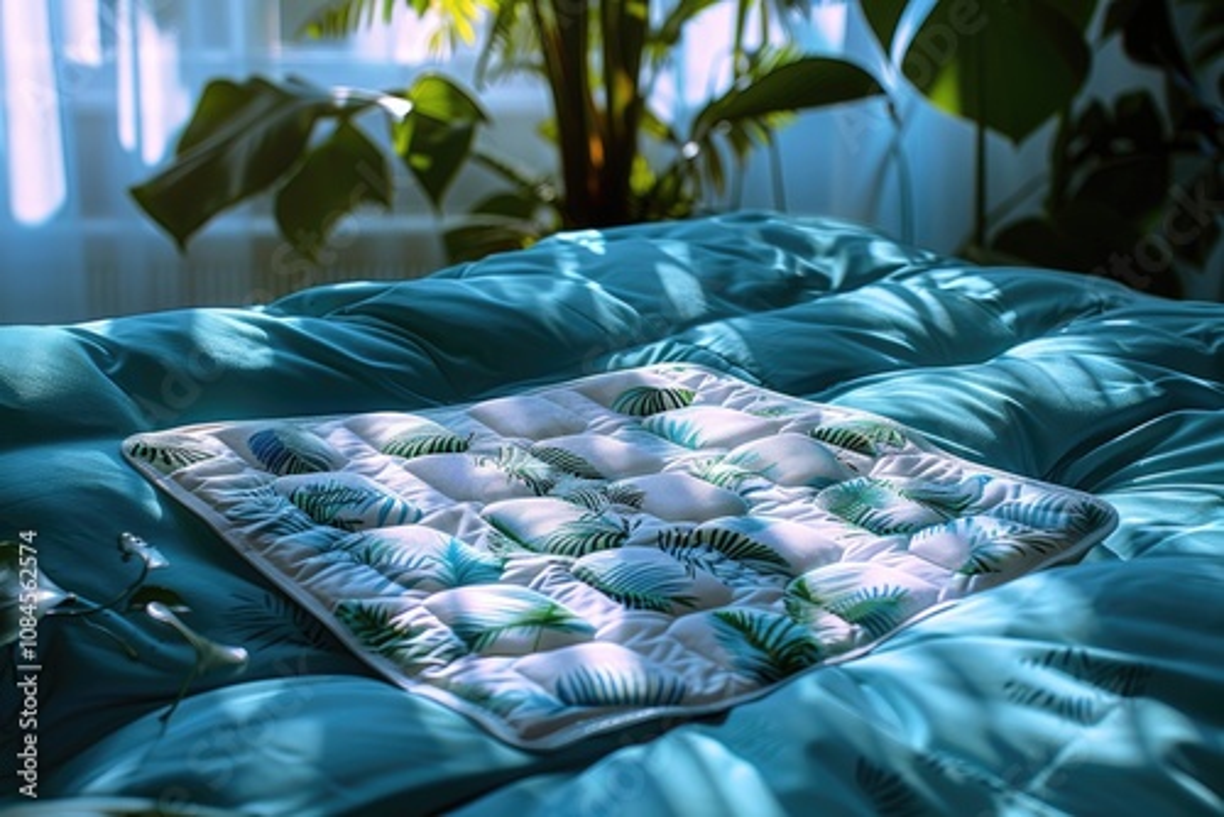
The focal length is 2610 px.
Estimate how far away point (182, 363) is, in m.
2.447
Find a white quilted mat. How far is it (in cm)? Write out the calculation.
Pixel: (610, 541)
Edges: (126, 453), (1095, 541)
Size in pixels = sqrt((1095 - 126)^2 + (541 - 453)^2) = 973 px
True size: about 82.0 cm
Distance from the camera = focal length * true size / size in pixels = 2610 * 82.0 / 973 = 220.0 cm
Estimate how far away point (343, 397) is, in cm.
249.6
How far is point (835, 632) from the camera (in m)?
2.043
